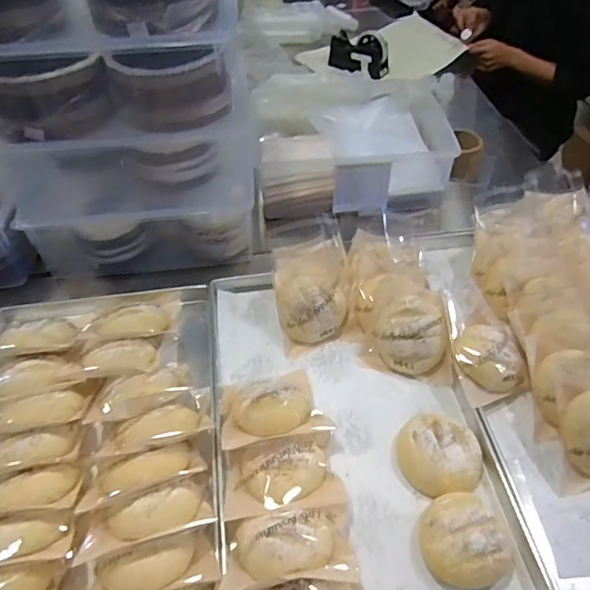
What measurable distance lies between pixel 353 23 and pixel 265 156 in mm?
739

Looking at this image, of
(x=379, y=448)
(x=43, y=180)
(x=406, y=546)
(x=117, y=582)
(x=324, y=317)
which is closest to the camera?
(x=117, y=582)

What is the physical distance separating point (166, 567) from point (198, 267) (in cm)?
51.4

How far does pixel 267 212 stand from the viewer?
37.57 inches

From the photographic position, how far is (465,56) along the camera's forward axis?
133.6 cm

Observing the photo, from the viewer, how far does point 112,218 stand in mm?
816

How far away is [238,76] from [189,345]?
416mm

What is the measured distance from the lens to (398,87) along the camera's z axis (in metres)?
1.089

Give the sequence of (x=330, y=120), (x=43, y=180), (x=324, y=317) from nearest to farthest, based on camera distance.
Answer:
(x=324, y=317)
(x=43, y=180)
(x=330, y=120)

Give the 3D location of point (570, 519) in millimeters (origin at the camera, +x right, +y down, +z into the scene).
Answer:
(313, 255, 574)

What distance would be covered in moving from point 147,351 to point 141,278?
236mm

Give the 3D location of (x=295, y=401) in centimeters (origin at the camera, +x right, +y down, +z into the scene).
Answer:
(0.0, 13.3, 62.9)

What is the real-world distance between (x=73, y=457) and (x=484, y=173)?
34.57 inches

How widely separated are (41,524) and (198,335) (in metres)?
0.319

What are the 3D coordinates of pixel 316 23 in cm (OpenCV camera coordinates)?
(6.3, -79.8, 148.8)

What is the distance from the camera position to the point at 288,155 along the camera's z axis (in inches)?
40.70

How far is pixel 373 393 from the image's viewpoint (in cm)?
68.3

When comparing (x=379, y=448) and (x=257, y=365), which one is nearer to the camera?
(x=379, y=448)

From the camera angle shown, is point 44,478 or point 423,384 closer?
point 44,478

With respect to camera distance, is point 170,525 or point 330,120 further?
point 330,120

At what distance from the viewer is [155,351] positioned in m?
0.700

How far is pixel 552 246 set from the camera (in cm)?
78.3

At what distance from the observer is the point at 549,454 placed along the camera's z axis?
62.1cm
